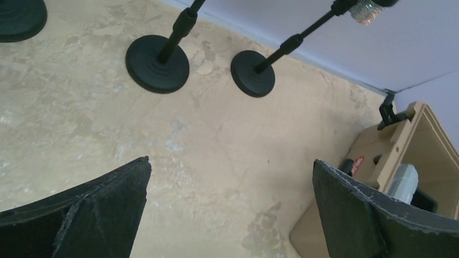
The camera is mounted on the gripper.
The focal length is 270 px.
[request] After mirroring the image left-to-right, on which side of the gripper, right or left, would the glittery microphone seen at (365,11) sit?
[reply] Left
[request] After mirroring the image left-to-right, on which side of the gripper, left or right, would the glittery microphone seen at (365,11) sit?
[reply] Left
